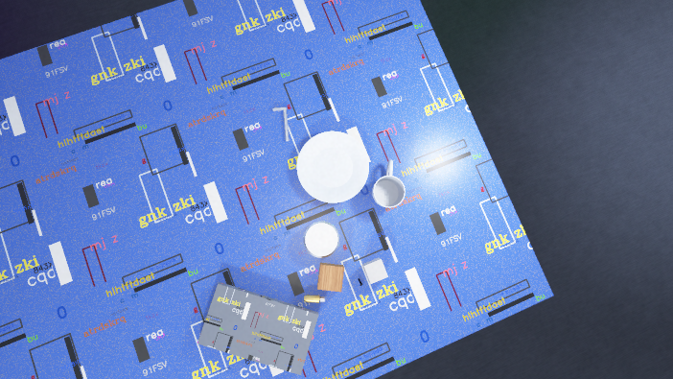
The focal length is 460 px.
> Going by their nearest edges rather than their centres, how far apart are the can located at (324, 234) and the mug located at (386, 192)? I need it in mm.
114
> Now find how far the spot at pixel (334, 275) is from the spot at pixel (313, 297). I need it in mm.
82
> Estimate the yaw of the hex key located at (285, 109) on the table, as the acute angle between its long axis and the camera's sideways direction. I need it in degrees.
84
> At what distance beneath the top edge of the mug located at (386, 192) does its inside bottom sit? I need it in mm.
54
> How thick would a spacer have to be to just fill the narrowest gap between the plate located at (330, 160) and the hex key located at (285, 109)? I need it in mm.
43
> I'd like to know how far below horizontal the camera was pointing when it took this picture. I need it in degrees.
85
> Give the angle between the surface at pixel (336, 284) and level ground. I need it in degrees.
0
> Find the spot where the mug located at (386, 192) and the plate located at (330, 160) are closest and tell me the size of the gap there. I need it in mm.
21
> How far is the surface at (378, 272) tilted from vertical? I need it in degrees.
90
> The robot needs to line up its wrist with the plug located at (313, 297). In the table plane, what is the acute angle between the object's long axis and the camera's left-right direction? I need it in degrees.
3
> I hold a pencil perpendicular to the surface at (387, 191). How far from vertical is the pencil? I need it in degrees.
0
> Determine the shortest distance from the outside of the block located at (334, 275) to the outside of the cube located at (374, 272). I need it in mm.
46
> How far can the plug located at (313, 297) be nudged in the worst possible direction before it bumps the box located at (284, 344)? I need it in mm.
15
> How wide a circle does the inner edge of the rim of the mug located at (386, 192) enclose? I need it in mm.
71
